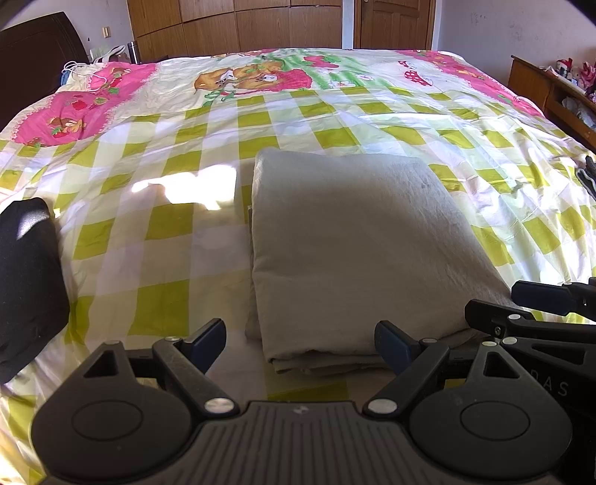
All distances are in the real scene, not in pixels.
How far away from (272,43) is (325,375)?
2.40 metres

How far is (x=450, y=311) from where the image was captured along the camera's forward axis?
0.18 meters

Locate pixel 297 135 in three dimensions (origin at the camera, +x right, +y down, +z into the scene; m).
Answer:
(-0.004, -0.183, 0.387)

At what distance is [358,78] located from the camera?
0.56m

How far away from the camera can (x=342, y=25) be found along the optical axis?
1.69m

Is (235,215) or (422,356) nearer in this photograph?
(422,356)

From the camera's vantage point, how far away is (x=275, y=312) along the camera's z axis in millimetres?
176

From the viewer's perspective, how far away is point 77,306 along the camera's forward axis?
0.22 m

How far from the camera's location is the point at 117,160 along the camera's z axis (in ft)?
1.30

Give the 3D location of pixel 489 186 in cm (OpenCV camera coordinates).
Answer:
(26.5, -10.1, 31.4)

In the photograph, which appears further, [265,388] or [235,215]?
[235,215]

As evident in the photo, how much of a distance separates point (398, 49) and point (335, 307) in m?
3.28

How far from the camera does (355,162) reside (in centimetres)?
28.3

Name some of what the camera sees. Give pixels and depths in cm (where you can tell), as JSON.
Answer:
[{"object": "grey-beige pants", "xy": [358, 246], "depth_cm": 21.5}, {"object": "wooden shelf", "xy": [551, 90]}, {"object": "black garment", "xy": [26, 276]}, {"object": "green-checked sheet", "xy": [157, 239], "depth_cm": 26.8}]

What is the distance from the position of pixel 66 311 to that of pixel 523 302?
1.349 feet

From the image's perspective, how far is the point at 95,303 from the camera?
0.726 feet

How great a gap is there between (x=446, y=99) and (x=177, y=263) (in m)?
0.68

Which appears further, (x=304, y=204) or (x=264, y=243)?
(x=304, y=204)
